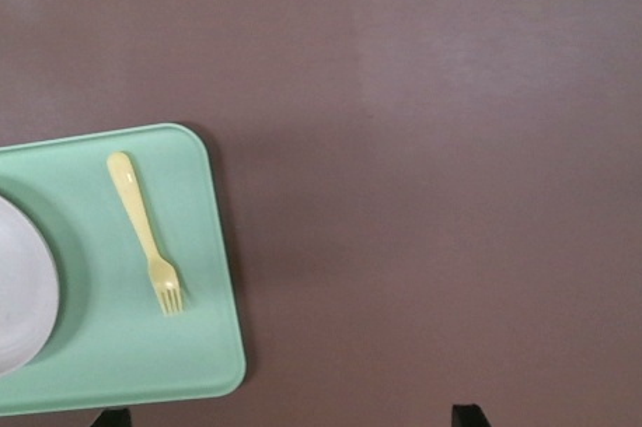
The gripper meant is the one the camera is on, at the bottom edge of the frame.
Along the gripper's pointing direction, how far is the fingertip plane from the tray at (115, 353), in centimeters?
36.2
Where does the tray sit, left or right, with respect to the gripper?
left
How far left or right should I steer the arm to line up with the fork, in centimeters?
14.3 to the left
